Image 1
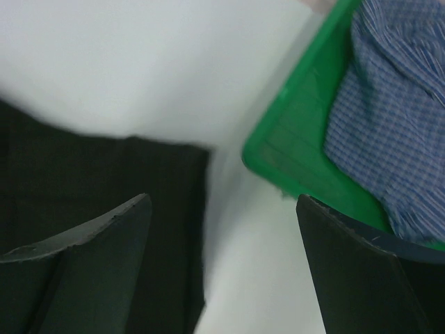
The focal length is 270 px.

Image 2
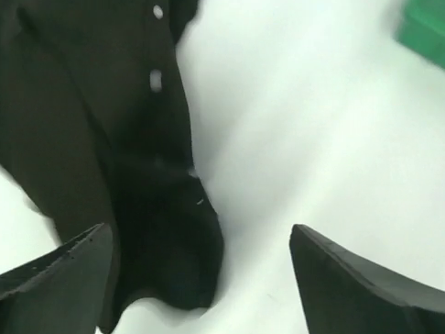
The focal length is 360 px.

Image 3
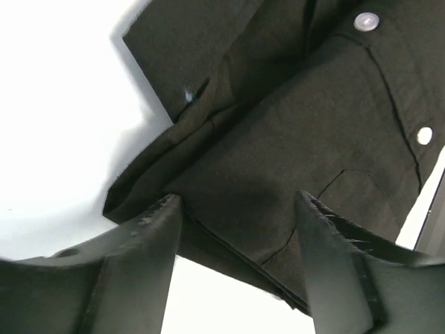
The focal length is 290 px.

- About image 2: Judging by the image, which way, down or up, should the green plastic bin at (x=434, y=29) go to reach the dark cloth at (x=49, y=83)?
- Down
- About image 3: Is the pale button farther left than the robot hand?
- No
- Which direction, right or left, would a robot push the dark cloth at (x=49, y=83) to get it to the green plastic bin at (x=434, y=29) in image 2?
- Right
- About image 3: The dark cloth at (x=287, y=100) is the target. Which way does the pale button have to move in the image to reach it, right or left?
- Left
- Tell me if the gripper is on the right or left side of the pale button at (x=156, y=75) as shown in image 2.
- Right
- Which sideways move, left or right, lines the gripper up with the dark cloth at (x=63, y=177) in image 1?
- Left
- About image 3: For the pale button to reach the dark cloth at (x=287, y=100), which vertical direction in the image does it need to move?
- Down
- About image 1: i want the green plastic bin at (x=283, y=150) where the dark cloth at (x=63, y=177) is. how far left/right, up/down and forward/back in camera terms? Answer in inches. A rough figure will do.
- 8 inches to the left / 1 inch down / 1 inch back
